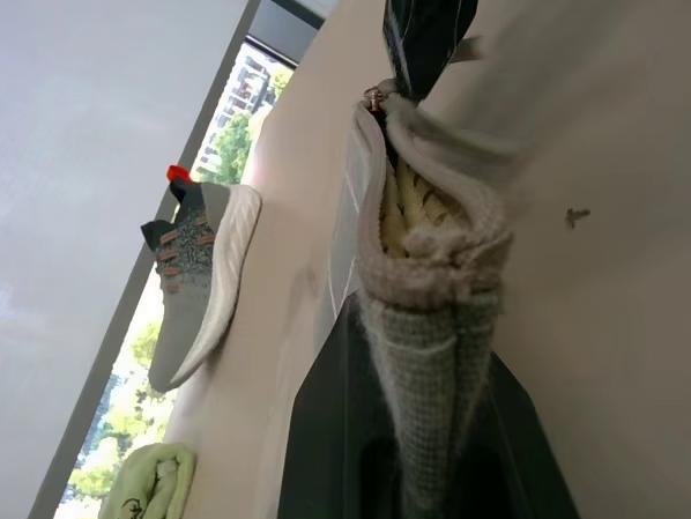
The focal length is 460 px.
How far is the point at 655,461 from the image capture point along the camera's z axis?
0.079 metres

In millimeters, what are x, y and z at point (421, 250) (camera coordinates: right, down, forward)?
(10, -1, 63)

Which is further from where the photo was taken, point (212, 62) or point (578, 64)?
point (212, 62)

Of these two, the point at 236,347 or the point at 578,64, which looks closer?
the point at 578,64

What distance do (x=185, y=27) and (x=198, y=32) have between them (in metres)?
0.025

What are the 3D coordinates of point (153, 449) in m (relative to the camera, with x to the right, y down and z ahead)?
(-0.147, 0.146, 0.348)

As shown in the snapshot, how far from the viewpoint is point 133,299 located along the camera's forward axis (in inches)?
28.33

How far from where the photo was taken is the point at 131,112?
2.510ft

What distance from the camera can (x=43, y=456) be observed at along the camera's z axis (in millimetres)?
587

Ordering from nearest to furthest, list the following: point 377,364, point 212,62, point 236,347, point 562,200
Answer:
point 377,364 → point 562,200 → point 236,347 → point 212,62

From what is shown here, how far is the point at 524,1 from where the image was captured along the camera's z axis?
0.169 meters

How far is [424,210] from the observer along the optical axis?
0.077 metres

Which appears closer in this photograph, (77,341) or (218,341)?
(218,341)

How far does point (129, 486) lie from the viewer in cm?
32.9

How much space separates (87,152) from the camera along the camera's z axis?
0.714m

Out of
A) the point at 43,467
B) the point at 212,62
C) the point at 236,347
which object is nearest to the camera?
the point at 236,347

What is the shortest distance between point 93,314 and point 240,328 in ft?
1.386

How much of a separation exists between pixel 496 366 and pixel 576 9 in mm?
129

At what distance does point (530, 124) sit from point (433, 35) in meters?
0.041

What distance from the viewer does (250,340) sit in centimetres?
34.3

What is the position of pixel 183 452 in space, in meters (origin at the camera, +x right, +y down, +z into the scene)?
(-0.126, 0.151, 0.354)

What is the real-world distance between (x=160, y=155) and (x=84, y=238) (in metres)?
0.196

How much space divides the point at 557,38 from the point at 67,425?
0.721 metres
